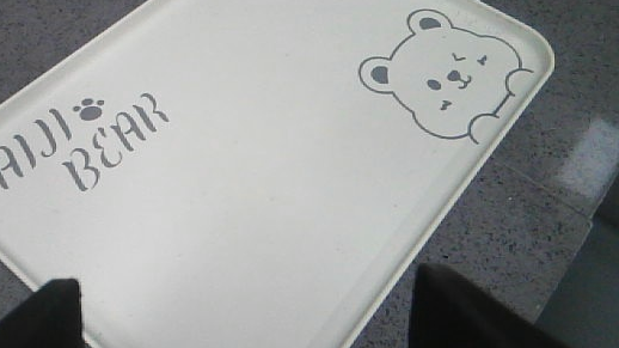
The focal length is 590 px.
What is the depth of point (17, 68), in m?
0.429
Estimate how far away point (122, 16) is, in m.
0.462
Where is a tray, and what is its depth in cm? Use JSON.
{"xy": [239, 163], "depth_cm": 38.6}
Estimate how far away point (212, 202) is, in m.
0.370
